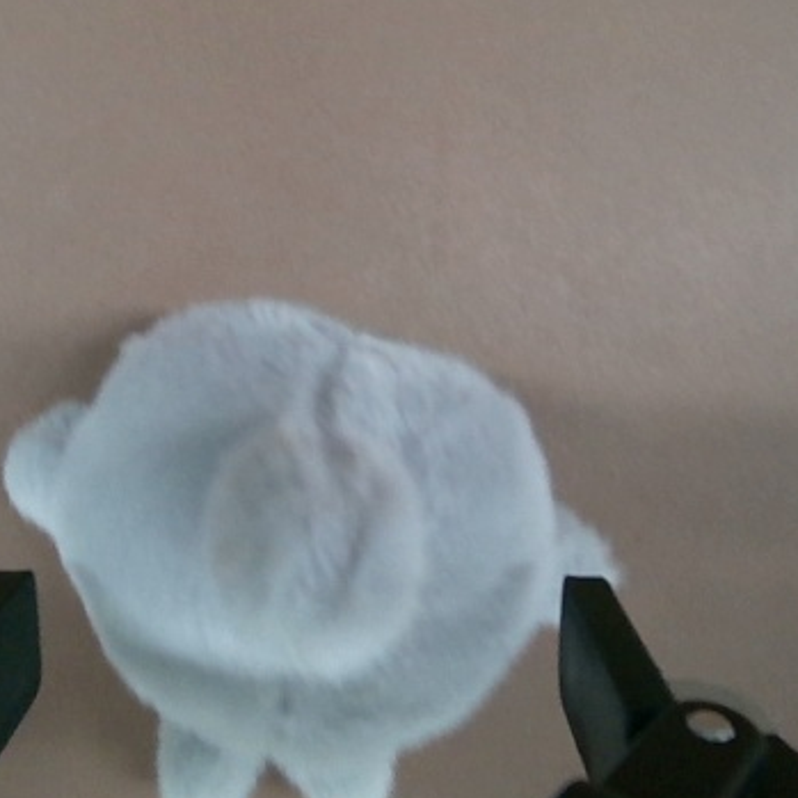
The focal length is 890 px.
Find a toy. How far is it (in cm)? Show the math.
Location: (300, 533)
Endpoints: (160, 320), (426, 742)
Size in the image = √((426 − 160)² + (742 − 320)²) = 499 px
Physical size ≈ 10.5 cm
Depth = focal length × physical size ÷ size in the image = 890 × 10.5 ÷ 499 = 18.7 cm
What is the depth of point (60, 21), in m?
0.197
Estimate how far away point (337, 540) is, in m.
0.173
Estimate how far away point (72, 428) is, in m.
0.189
